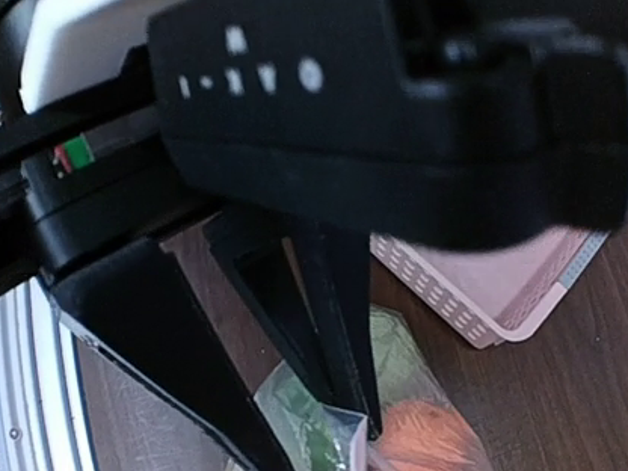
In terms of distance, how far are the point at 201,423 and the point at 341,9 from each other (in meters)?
0.092

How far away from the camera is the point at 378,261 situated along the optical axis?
0.452 m

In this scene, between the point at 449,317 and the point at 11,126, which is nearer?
the point at 11,126

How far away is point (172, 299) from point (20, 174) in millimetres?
36

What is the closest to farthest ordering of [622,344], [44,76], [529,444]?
[44,76]
[529,444]
[622,344]

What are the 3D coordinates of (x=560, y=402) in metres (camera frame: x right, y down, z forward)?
(0.213, 0.147, 0.395)

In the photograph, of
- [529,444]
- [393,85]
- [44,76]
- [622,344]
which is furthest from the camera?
[622,344]

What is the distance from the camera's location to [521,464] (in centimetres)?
37.7

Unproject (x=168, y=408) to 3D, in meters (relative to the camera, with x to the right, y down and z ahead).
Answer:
(-0.124, 0.144, 0.404)

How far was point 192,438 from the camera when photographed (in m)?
0.394

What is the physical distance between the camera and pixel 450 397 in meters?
0.402

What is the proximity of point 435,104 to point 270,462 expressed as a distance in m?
0.101

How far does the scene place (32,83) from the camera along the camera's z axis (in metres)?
0.076

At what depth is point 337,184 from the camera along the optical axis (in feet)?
0.119

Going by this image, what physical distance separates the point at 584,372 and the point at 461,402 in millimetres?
121

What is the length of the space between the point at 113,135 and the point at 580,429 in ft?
1.450

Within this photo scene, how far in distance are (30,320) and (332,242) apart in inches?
16.98

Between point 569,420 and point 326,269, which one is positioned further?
point 569,420

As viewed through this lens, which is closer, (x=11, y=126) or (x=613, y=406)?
(x=11, y=126)

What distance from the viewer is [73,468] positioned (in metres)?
0.382

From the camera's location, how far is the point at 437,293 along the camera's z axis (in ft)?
1.261

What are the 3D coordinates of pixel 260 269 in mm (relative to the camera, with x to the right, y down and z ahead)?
(-15, 10, 145)

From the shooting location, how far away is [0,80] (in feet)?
0.316
